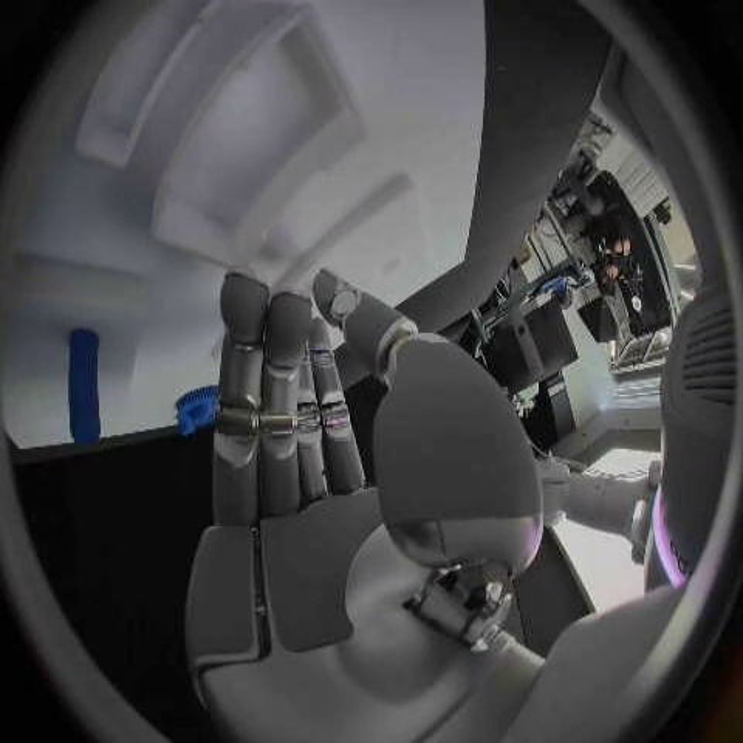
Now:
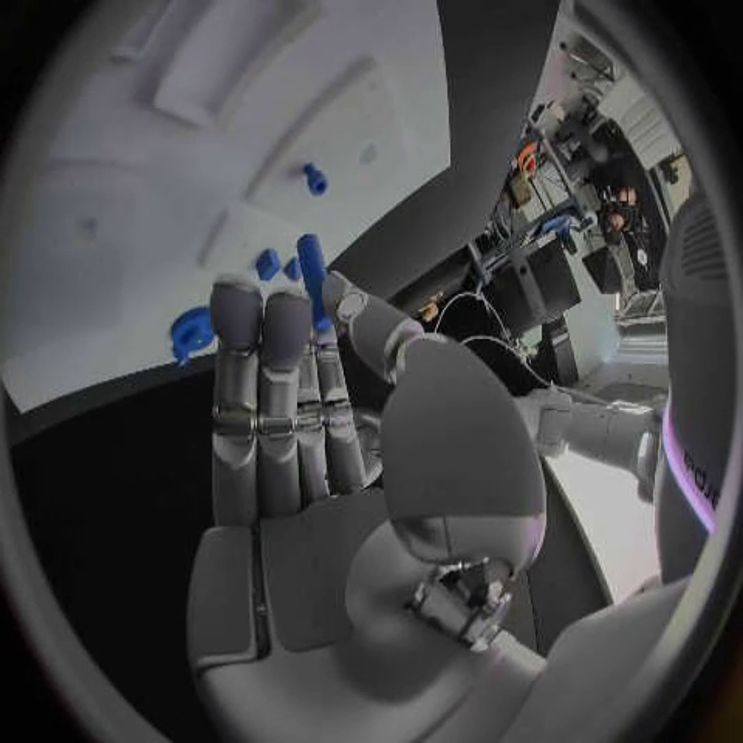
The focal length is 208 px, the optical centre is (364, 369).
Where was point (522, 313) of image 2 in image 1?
[520, 372]
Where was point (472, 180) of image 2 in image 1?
[482, 266]
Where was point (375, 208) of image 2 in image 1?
[388, 302]
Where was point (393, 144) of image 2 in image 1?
[414, 253]
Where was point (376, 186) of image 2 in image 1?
[392, 287]
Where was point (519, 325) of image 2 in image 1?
[517, 384]
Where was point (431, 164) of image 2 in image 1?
[445, 261]
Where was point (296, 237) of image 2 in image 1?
hidden
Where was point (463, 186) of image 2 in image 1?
[473, 272]
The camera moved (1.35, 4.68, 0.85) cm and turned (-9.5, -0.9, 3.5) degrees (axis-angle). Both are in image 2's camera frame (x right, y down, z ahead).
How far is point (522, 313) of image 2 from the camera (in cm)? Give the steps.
In image 1: (520, 372)
Lens distortion: too large to triangulate
Estimated depth ≈ 93.3 cm
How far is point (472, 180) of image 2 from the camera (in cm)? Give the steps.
In image 1: (482, 266)
Lens distortion: too large to triangulate
Estimated depth ≈ 23.9 cm
